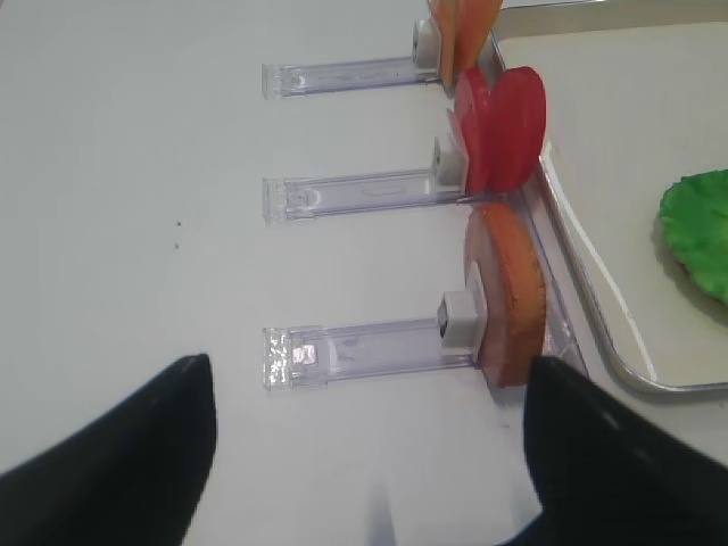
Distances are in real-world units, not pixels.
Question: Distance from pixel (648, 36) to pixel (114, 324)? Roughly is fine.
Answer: 49 cm

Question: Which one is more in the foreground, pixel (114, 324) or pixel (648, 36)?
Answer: pixel (114, 324)

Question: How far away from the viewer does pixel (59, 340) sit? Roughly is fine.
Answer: 35 cm

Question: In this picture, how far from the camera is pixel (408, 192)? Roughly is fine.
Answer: 41 cm

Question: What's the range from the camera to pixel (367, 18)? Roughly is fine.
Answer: 54 cm

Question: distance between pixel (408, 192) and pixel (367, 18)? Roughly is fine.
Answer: 22 cm

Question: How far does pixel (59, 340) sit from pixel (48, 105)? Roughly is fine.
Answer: 24 cm

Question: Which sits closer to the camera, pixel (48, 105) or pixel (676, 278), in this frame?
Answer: pixel (676, 278)

